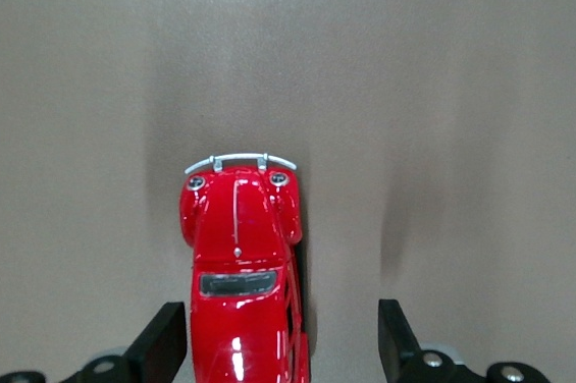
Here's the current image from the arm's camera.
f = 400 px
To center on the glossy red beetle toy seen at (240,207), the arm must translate left.
